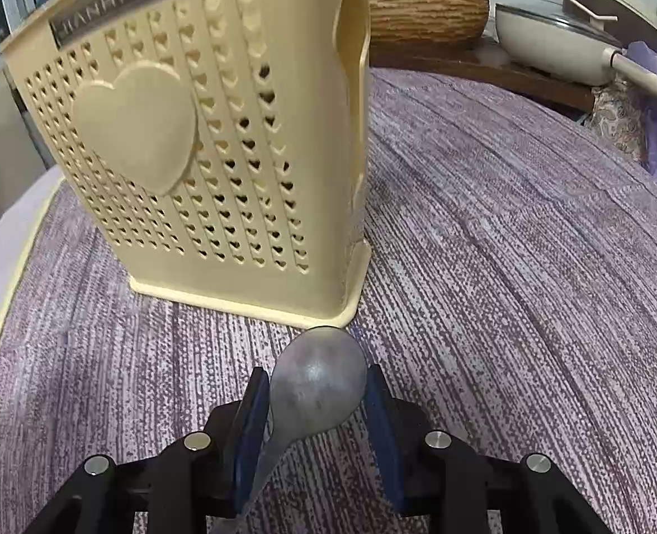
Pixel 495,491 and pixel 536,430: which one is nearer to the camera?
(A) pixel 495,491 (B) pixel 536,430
(A)
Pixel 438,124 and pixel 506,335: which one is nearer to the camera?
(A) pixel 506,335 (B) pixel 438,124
(A)
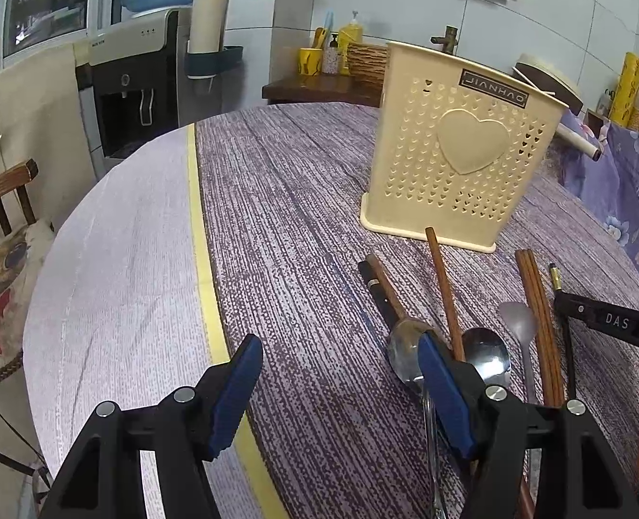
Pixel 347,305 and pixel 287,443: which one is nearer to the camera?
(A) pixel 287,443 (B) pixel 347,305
(A)
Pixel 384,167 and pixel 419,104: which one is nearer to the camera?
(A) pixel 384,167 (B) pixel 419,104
(B)
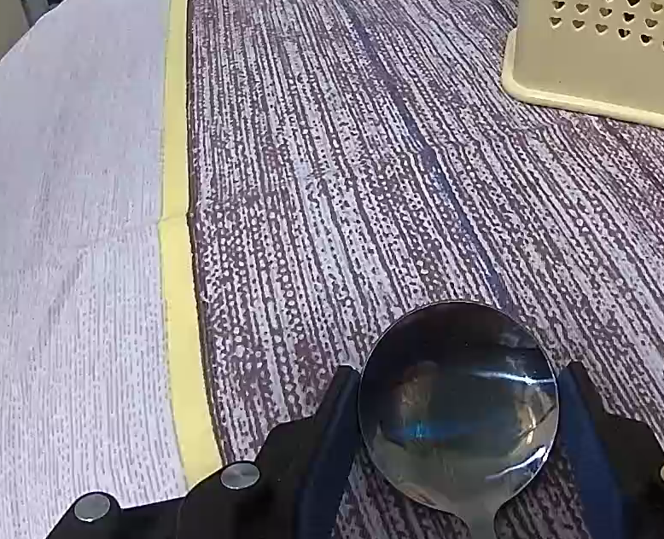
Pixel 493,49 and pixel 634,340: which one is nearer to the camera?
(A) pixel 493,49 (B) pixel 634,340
(B)
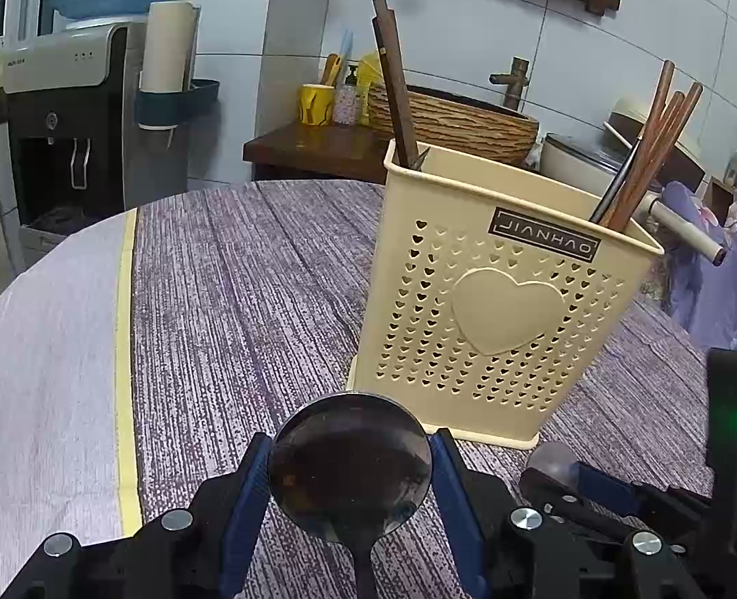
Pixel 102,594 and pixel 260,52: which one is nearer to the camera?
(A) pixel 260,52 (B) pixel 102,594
(B)
